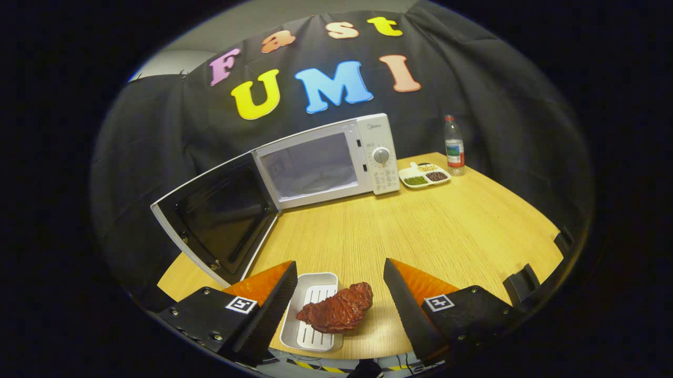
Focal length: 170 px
(1) Give a pixel on a white ridged tray, and its distance along the optical axis in cm. It may not be in the frame, in which case answer "not visible".
Solution: (x=310, y=300), 21.8 cm
(2) the depth at the point at (x=298, y=212)? Answer in cm. Digits only.
Solution: 52.0
(3) How far off is the point at (x=400, y=136) from the point at (x=462, y=128)? Answer in cm. Digits only.
Solution: 35.9
